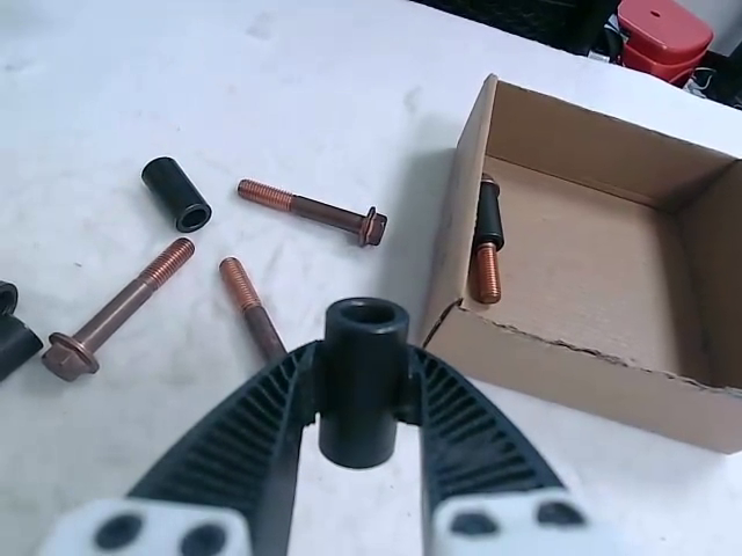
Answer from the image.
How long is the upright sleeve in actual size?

0.042 m

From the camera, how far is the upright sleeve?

0.121 m

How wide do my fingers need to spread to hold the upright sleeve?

0.019 m

